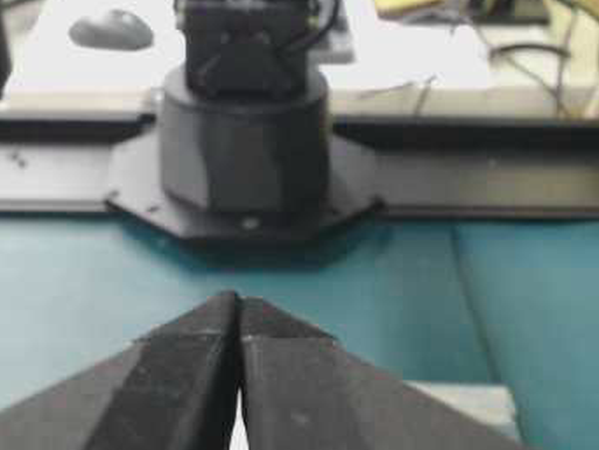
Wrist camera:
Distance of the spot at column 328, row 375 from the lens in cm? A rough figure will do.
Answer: 11
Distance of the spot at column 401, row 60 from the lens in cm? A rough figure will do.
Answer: 120
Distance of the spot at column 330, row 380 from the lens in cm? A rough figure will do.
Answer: 11
